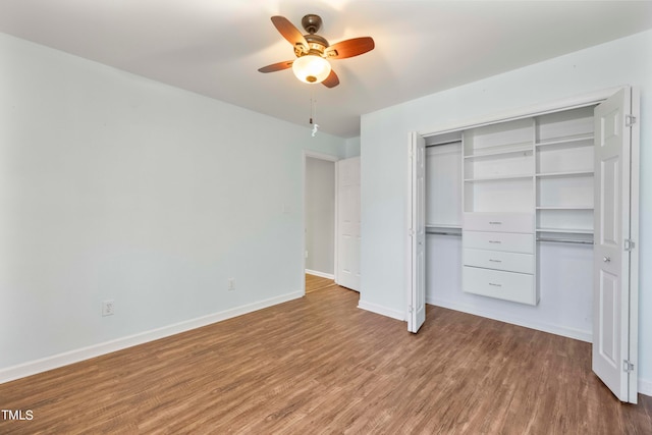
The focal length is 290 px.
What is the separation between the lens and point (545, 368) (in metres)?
2.33

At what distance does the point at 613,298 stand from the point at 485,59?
2.04 meters

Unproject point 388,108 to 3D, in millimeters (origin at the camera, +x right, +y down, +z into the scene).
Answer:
(760, -1322, 3486)

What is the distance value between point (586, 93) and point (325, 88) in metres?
2.18

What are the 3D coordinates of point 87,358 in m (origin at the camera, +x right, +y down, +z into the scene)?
(-2.03, 1.19, 2.44)

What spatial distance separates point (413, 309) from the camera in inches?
116

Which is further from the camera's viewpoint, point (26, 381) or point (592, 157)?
point (592, 157)

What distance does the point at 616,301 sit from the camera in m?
1.97

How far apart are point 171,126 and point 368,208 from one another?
241 centimetres

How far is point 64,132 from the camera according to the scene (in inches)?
93.0

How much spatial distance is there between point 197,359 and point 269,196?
2059mm

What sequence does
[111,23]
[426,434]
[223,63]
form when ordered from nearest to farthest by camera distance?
[426,434], [111,23], [223,63]

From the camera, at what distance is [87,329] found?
246 centimetres

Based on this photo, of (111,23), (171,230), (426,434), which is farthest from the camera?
(171,230)

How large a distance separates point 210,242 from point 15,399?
5.92ft

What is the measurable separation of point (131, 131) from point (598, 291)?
4.17 meters

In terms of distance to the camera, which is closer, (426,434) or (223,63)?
(426,434)

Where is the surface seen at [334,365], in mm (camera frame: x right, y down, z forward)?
(72, 1223, 2381)

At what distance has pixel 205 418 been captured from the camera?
1.77 meters

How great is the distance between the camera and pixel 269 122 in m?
3.80

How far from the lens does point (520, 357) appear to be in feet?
8.25

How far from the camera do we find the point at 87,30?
6.68 ft
